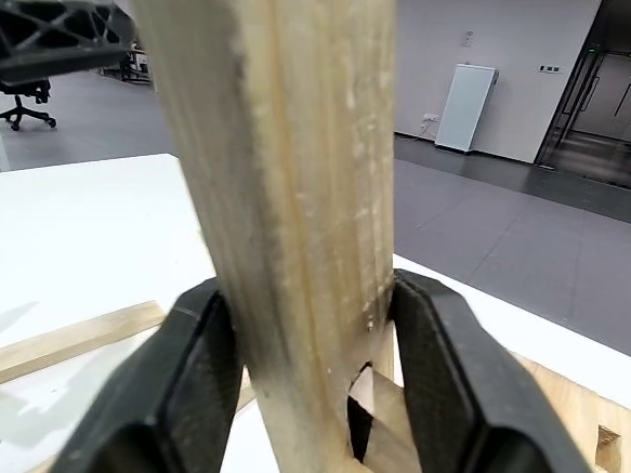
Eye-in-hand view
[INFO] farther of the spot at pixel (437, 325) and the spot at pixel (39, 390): the spot at pixel (39, 390)
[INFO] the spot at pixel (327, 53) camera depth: 5 centimetres
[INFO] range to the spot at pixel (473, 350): 6 centimetres
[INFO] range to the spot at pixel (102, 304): 28 centimetres
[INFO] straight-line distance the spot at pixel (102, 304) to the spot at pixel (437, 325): 30 centimetres
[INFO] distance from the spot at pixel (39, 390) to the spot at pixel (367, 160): 26 centimetres
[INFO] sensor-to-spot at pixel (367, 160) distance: 7 centimetres
